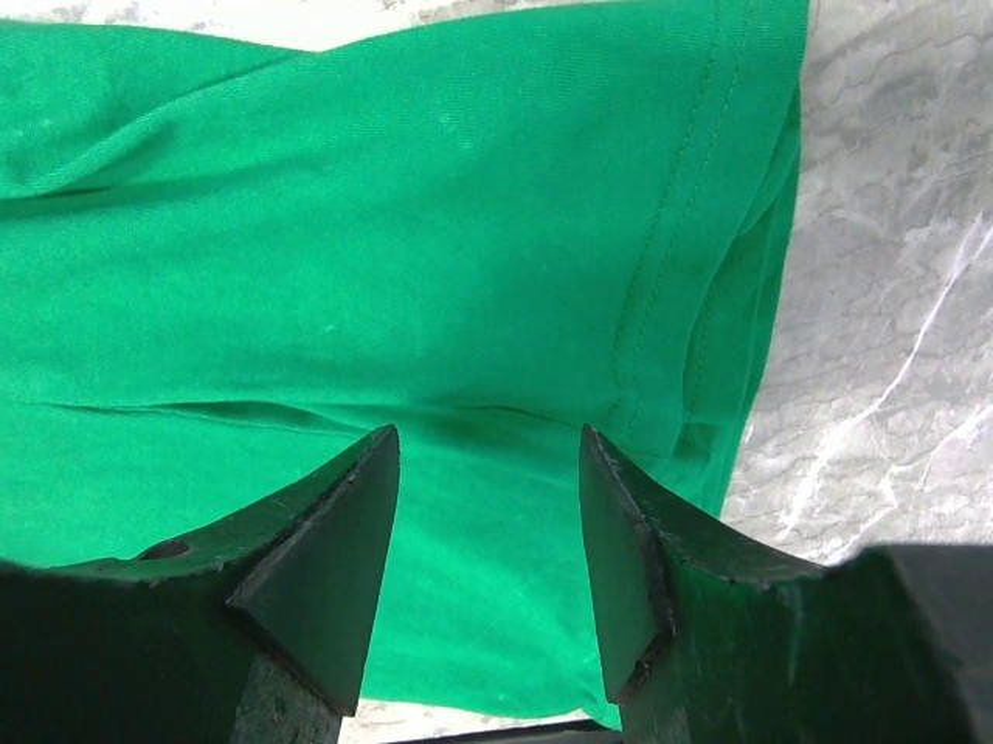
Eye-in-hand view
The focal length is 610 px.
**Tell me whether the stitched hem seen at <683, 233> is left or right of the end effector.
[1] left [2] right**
[2]

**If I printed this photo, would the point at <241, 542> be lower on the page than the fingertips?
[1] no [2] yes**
[2]

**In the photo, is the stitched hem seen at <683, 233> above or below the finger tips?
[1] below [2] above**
[2]

